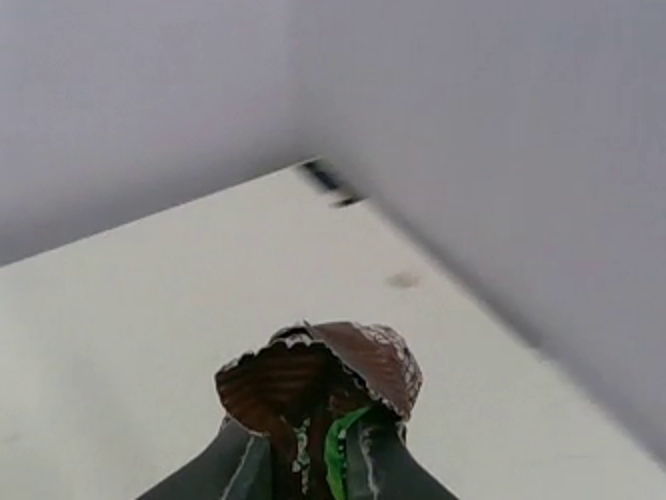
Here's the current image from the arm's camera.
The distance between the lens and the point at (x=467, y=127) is 30.4 inches.
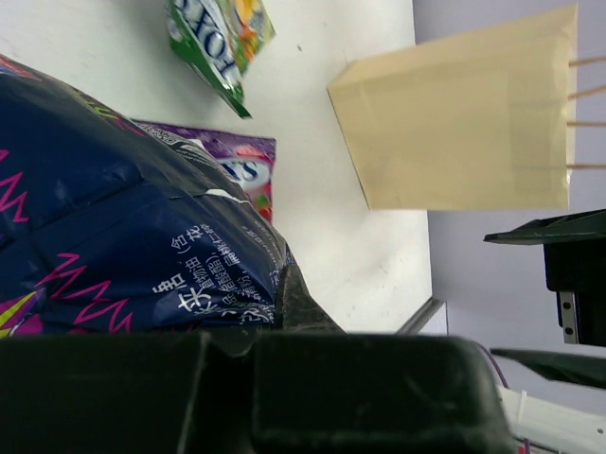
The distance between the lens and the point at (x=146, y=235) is 4.5 inches.
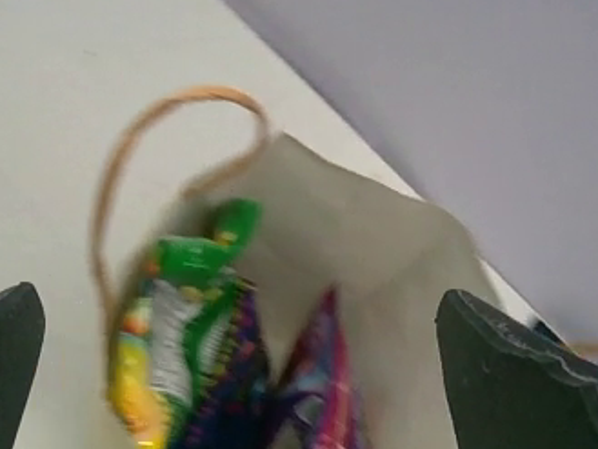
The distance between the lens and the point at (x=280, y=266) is 18.5 inches.
